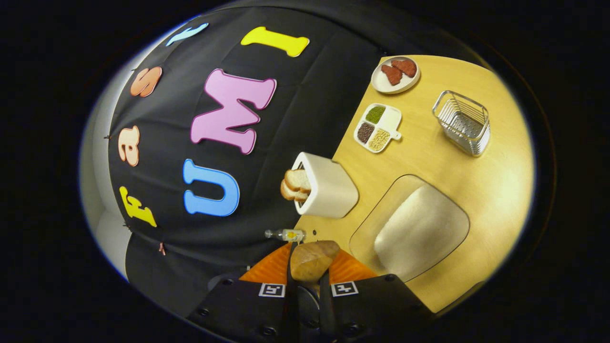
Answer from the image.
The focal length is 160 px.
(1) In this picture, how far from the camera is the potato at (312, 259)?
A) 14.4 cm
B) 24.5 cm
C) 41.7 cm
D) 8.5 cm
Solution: D
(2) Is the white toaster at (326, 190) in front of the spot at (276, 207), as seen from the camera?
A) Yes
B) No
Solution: A
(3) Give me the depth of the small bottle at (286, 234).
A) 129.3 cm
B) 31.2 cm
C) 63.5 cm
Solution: C
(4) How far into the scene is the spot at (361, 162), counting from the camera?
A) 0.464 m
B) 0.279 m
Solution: A
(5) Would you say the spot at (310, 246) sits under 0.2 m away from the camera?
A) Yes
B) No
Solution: A
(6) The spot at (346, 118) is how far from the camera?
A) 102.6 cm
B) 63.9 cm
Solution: B
